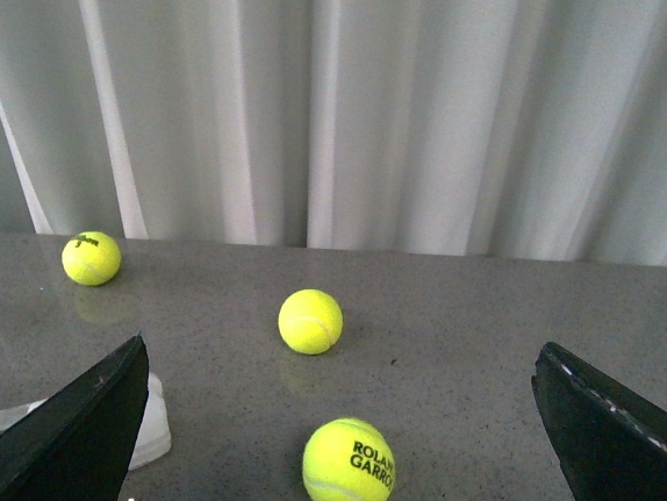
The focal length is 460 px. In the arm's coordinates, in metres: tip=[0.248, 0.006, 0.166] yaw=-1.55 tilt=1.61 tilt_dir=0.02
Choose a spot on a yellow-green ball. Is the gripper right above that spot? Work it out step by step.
Yellow-green ball: at (349, 467)
Going straight down, the gripper lands: below the image
Gap right in the image ~ 0.022 m
Gap up in the image ~ 0.131 m
Image right, in the arm's axes = (cos(yaw), sin(yaw)) = (cos(-1.55), sin(-1.55)) = (0.021, -1.000)
Image up, in the arm's axes = (-sin(yaw), cos(yaw)) = (1.000, 0.021)
Move = gap right * image right + gap up * image up = 0.022 * (0.021, -1.000) + 0.131 * (1.000, 0.021) = (0.131, -0.019) m
Target = tip + move = (0.248, 0.006) + (0.131, -0.019) = (0.379, -0.013) m
Distance to move = sqrt(0.131**2 + (-0.019)**2) = 0.132 m
Lined up (within 0.02 m)? 0.132 >= 0.02, so no
